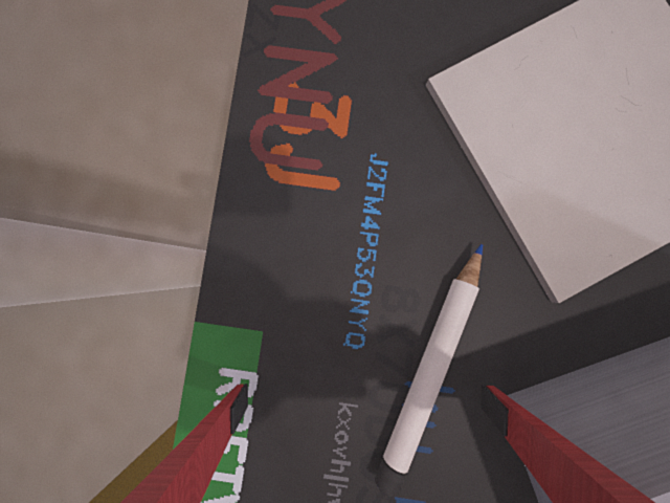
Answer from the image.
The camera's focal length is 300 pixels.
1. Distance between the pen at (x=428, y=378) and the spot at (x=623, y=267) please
9.3cm
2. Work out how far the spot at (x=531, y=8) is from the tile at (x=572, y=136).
6.0cm
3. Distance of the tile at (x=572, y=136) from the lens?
12.1cm
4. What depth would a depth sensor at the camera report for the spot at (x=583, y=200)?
11.9cm
